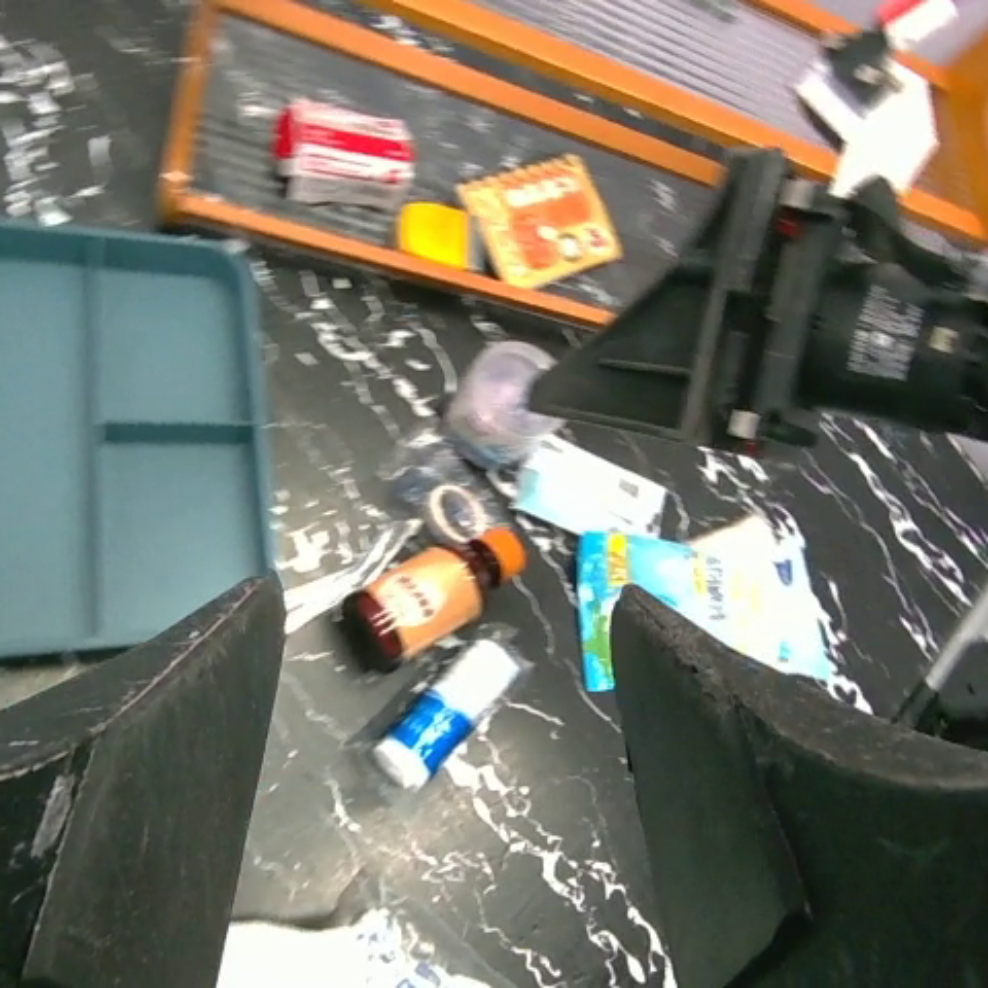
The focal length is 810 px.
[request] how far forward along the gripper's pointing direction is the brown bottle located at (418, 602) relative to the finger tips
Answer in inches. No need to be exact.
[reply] About 5 inches.
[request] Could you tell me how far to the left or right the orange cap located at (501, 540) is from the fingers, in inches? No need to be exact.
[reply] Should be 1 inch right.
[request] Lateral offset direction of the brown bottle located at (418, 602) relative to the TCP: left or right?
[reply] left
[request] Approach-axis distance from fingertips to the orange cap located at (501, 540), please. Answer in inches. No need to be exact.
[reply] Around 7 inches forward.
